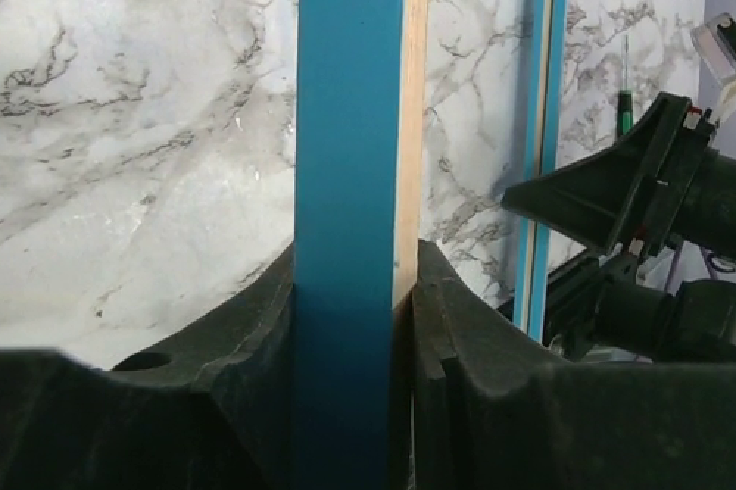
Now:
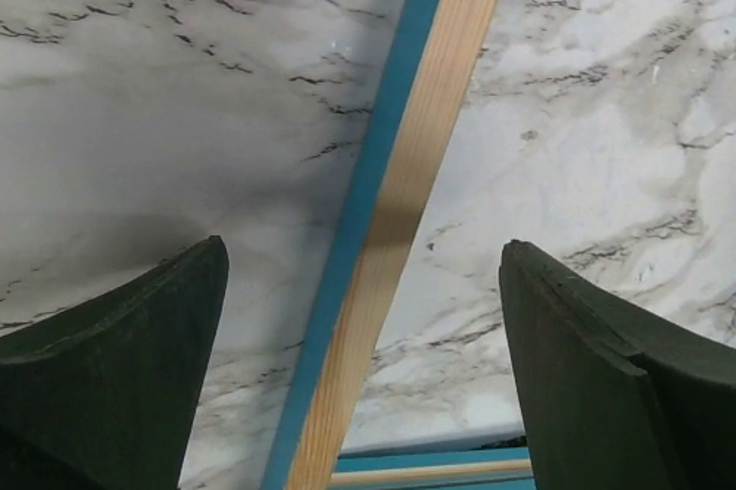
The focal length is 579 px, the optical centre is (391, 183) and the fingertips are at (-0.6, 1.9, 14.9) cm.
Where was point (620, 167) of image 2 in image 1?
[248, 197]
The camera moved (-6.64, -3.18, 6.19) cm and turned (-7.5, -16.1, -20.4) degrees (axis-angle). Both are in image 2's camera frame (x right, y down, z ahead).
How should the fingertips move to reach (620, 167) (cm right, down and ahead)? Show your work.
In image 1: (248, 197)
Lens distortion: small
With the camera's turn undone = (248, 197) rotated by (7.5, 16.1, 20.4) degrees = (427, 101)
Parallax in x = 427 - 620 = -193 px
Pixels from centre = 427 - 391 = 36 px
Depth = (focal length * move right - pixels from centre * move ahead) / parallax = (579 * (-6.64) - 36 * 6.19) / (-193) = (-3844.56 - 222.84) / (-193) = -4067.4 / (-193) = 21.1 cm
Right of the camera = (x - centre x) * depth / focal length = (620 - 391) * 21.1 / 579 = 8.3 cm
Down from the camera = (y - centre y) * depth / focal length = (167 - 183) * 21.1 / 579 = -0.6 cm
Offset = (right, down, depth) - fingertips = (8.3, -0.6, 21.1) - (-0.6, 1.9, 14.9) = (8.9, -2.5, 6.2) cm
Between the fingers? no
